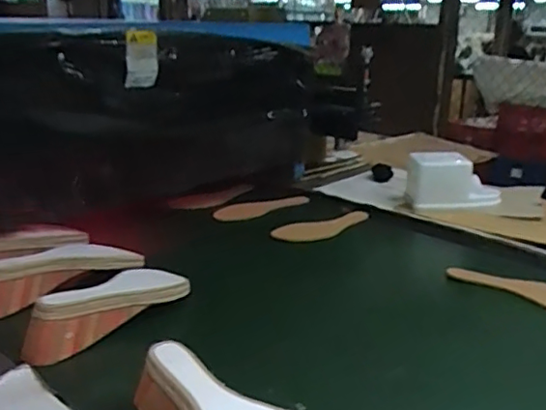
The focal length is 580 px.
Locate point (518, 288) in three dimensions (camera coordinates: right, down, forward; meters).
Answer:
(0.377, 0.128, 0.892)

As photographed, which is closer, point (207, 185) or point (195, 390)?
point (195, 390)

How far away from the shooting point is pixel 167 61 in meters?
1.00

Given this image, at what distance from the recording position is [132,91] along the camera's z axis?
0.99 metres

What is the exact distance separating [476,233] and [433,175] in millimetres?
162

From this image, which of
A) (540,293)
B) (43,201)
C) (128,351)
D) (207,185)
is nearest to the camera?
(128,351)

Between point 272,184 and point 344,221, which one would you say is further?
point 272,184

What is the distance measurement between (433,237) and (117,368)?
25.23 inches

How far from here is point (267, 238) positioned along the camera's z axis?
1.12 m

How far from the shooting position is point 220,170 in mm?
1296

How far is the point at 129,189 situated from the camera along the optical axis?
3.714 ft

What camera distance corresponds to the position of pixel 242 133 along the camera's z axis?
4.027 ft

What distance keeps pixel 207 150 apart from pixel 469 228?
0.55m

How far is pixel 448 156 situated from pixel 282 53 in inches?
15.91

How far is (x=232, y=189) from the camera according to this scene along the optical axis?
1351mm

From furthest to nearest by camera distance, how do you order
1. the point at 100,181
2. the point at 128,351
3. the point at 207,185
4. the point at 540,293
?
1. the point at 207,185
2. the point at 100,181
3. the point at 540,293
4. the point at 128,351

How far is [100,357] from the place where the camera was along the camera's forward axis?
70.4cm

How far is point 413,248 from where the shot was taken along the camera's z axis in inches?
42.48

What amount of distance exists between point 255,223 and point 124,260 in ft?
1.08

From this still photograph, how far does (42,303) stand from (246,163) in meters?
0.70

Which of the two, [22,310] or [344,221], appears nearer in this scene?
[22,310]

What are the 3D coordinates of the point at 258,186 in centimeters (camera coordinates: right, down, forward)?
(-3.4, -4.5, 137.8)

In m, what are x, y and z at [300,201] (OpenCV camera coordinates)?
(0.060, -0.007, 1.281)
